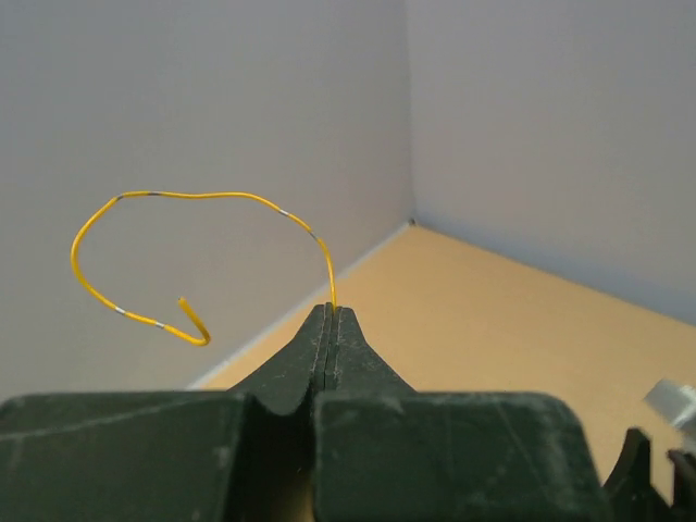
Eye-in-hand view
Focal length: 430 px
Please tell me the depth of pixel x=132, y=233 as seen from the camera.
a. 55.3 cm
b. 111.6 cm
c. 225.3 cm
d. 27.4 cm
a. 55.3 cm
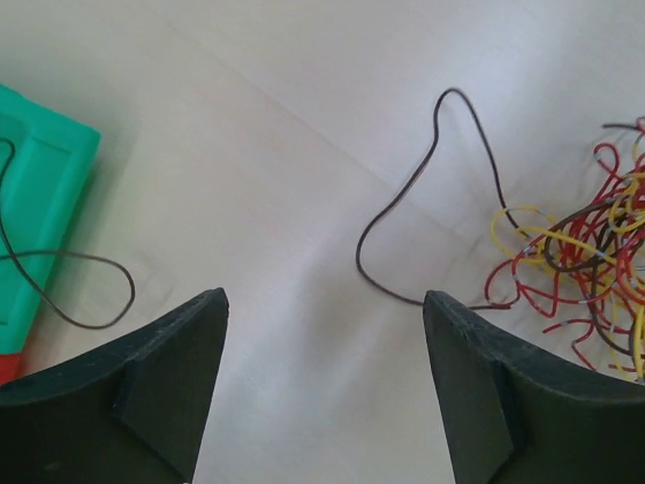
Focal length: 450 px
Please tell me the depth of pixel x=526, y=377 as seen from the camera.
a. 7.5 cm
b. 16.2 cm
a. 7.5 cm
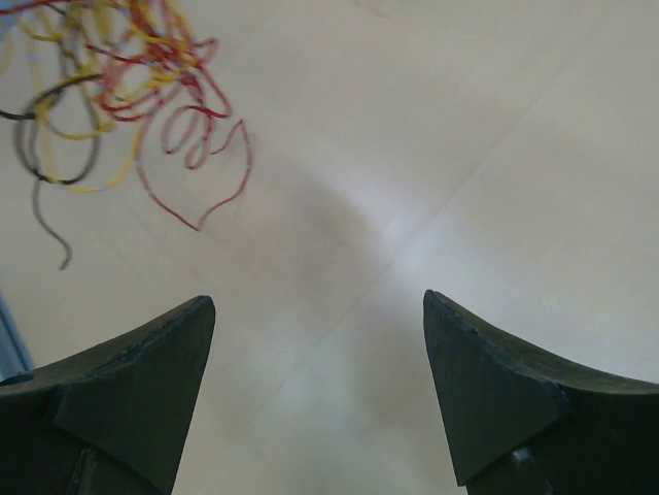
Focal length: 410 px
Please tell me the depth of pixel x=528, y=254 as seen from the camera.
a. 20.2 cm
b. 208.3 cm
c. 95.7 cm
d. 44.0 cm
a. 20.2 cm
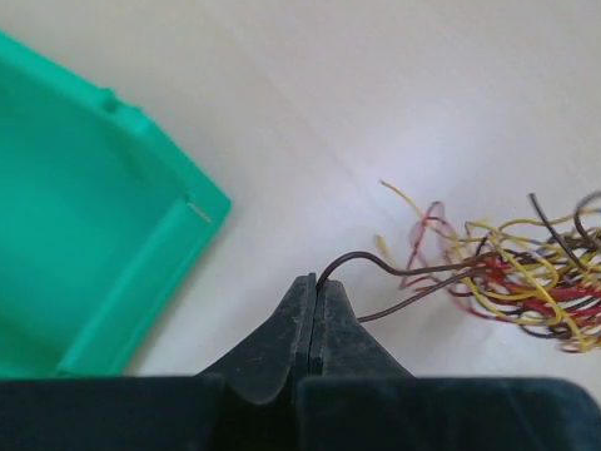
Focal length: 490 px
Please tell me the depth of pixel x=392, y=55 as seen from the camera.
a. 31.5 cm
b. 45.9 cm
a. 31.5 cm
